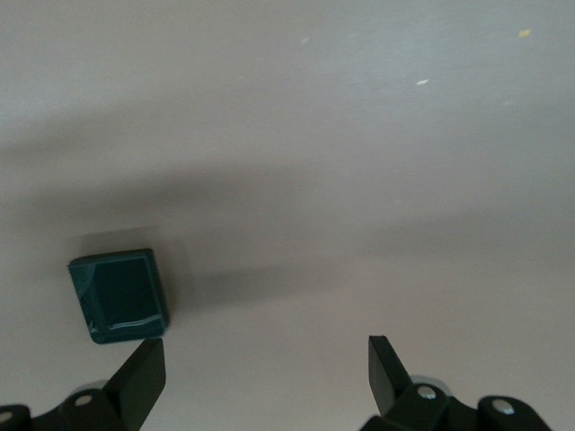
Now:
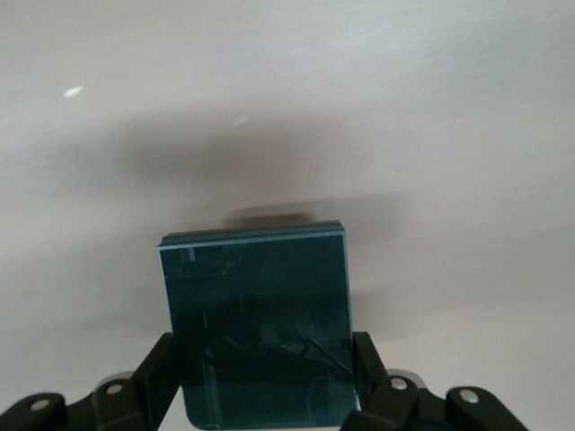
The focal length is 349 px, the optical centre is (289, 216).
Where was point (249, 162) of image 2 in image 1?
[512, 126]
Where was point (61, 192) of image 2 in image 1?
[401, 138]
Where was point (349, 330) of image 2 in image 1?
moved
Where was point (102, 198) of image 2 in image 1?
[424, 143]
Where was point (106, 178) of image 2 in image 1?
[429, 131]
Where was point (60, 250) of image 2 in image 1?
[389, 175]
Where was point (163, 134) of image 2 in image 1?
[468, 107]
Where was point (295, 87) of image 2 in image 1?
[546, 85]
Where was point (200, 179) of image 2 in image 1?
[482, 134]
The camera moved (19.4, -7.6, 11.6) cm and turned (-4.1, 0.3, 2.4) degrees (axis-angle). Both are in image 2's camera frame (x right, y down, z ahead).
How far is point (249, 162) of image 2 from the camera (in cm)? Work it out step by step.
Same point in image 1: (512, 126)
Lens distortion: small
Corrected for the turn = (512, 126) rotated by (4.1, -0.3, -2.4) degrees = (510, 90)
Shift in x = 510 - 249 = 261 px
Pixels from centre = 510 - 289 = 221 px
Depth = (focal length * move right - pixels from centre * move ahead) / shift = (349 * 19.4 - 221 * 11.6) / 261 = (6770.6 - 2563.6) / 261 = 4207 / 261 = 16.1 cm
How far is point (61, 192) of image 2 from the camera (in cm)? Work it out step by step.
Same point in image 1: (401, 138)
Lens distortion: small
Corrected for the turn = (401, 138) rotated by (4.1, -0.3, -2.4) degrees = (397, 107)
Shift in x = 397 - 61 = 336 px
Pixels from centre = 397 - 289 = 108 px
Depth = (focal length * move right - pixels from centre * move ahead) / shift = (349 * 19.4 - 108 * 11.6) / 336 = (6770.6 - 1252.8) / 336 = 5517.8 / 336 = 16.4 cm
